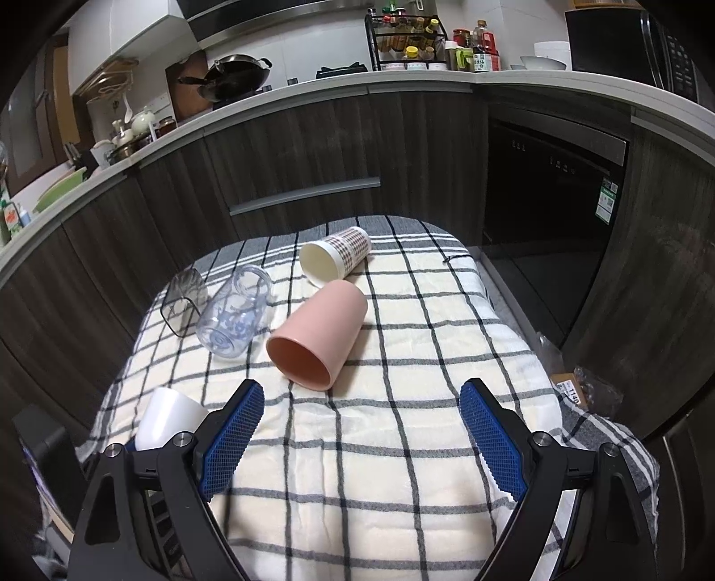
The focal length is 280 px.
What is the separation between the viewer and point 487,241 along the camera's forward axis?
1.005 metres

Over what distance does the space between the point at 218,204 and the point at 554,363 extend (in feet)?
4.021

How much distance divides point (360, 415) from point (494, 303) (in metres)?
0.872

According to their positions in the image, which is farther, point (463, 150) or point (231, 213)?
point (231, 213)

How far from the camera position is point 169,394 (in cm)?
18.8

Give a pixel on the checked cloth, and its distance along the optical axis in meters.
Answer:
(402, 447), 0.214 meters

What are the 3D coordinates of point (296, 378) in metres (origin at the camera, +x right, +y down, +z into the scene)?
(-0.067, 0.074, 0.277)

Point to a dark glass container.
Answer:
(183, 304)

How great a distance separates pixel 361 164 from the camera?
87.4 cm

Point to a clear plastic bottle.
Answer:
(235, 311)

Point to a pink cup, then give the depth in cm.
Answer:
[320, 338], 23.7 cm

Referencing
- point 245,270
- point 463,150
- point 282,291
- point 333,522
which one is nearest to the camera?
point 333,522

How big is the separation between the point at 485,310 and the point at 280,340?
24.1 centimetres

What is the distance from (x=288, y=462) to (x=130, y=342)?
968 millimetres

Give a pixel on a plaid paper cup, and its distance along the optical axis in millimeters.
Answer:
(335, 259), 350 millimeters

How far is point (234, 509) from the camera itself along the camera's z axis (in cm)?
17.8

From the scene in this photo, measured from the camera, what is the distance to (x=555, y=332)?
61.8 centimetres

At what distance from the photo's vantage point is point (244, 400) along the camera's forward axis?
9.3 centimetres

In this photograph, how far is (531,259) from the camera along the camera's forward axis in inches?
27.95

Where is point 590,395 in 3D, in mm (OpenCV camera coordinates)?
(503, 193, 425)

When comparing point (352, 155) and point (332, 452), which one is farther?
point (352, 155)

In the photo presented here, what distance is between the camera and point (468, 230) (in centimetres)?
105.4
